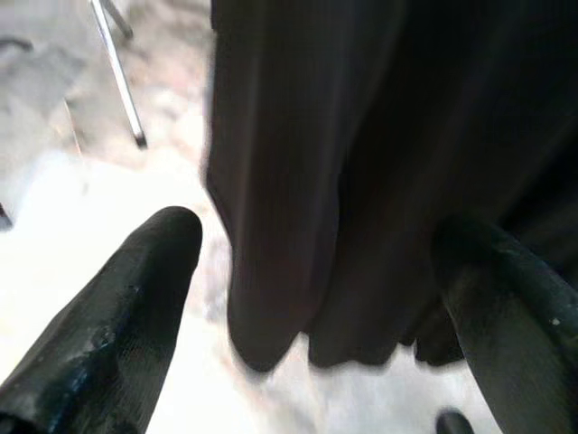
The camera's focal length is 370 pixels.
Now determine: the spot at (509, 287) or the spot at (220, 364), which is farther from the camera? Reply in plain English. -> The farther one is the spot at (220, 364).
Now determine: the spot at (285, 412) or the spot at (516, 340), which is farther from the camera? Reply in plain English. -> The farther one is the spot at (285, 412).
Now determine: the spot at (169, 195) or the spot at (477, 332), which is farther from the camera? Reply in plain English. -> The farther one is the spot at (169, 195).
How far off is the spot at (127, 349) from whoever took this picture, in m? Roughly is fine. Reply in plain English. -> Maybe 0.06 m.
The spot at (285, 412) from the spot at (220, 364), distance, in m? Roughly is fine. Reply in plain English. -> I get 0.15 m.
